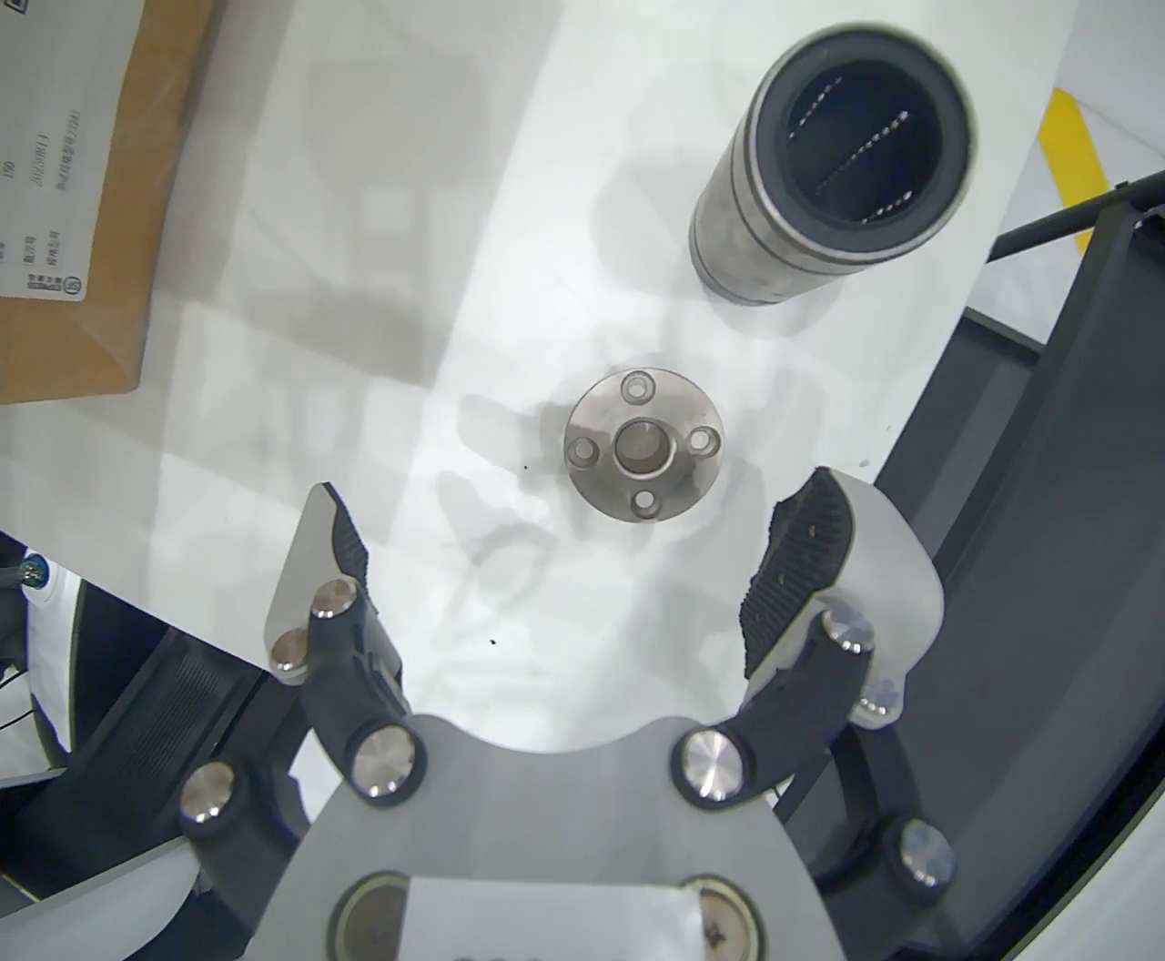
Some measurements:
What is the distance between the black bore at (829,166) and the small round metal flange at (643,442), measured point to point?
101 mm
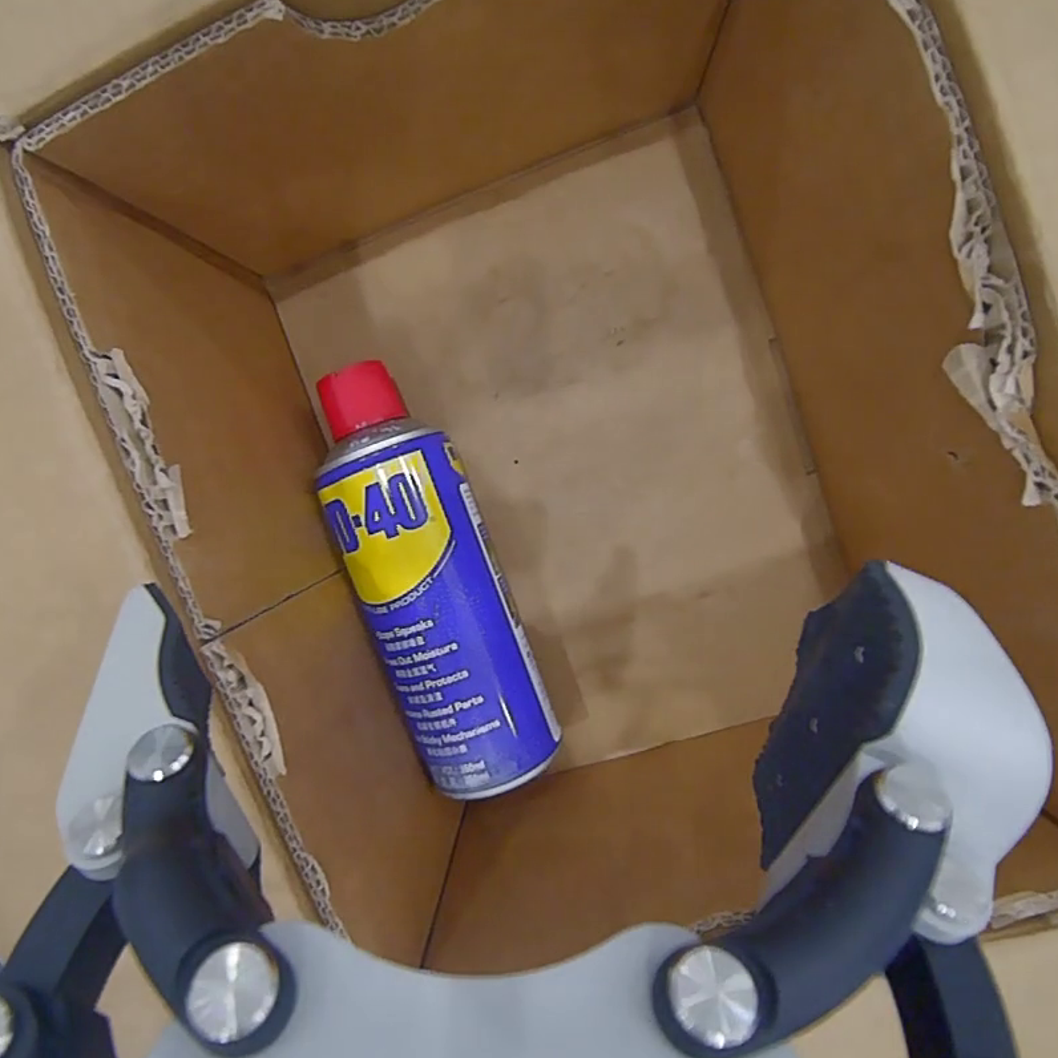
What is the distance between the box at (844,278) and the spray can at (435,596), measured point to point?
189 mm
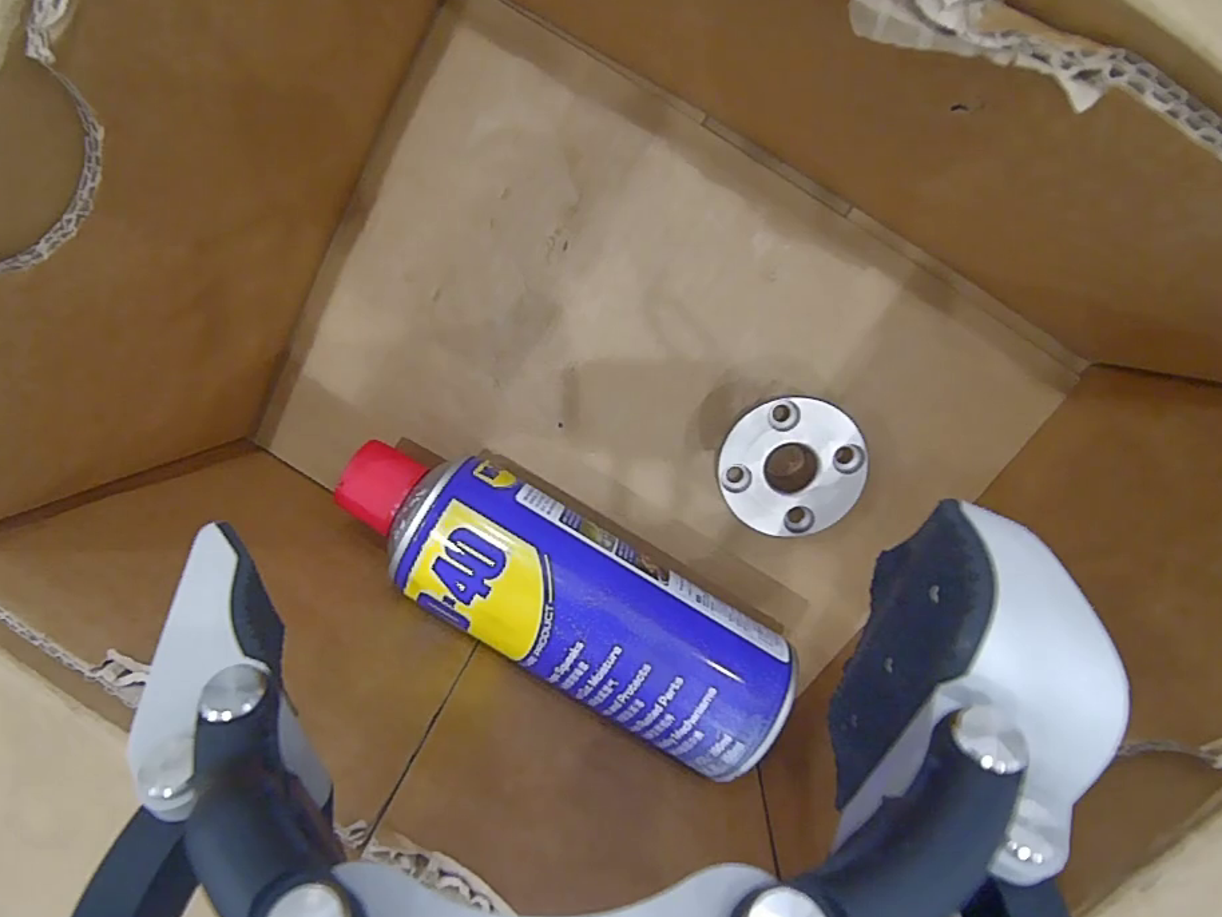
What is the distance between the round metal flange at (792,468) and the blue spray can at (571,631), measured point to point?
106 mm
